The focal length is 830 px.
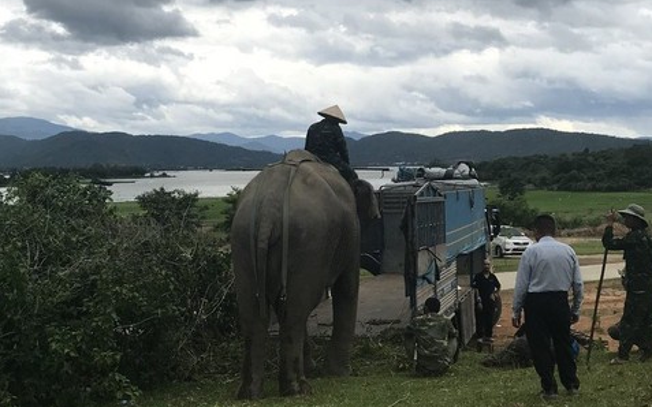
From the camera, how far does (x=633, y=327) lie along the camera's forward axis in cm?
1120

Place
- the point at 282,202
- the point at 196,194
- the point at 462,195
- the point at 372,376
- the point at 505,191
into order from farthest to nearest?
the point at 505,191 → the point at 196,194 → the point at 462,195 → the point at 372,376 → the point at 282,202

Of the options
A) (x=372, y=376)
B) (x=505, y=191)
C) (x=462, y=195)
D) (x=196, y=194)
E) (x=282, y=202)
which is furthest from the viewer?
(x=505, y=191)

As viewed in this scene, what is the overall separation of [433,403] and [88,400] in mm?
3889

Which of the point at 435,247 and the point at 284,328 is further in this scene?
the point at 435,247

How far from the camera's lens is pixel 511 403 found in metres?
7.83

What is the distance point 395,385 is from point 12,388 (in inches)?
166

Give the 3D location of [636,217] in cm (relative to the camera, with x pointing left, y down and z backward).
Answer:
(-399, 18, -1080)

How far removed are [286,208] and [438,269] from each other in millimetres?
3260

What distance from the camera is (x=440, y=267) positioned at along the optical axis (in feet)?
38.4

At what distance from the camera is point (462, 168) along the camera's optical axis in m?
17.3

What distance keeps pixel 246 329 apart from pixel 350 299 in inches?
82.2

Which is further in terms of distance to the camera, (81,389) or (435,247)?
(435,247)

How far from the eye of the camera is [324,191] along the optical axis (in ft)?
31.6

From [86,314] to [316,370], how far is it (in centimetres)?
310

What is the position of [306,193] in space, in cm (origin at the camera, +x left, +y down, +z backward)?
(22, -12, -933)

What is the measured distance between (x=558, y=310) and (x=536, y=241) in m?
0.81

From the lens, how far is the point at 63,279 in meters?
9.80

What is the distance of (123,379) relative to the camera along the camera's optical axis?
371 inches

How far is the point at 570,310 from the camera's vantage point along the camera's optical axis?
8116mm

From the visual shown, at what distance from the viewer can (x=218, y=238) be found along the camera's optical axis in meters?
13.0

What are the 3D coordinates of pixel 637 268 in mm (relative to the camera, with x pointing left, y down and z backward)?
(-4051, 842, -10950)

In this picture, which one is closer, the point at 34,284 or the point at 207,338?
the point at 34,284
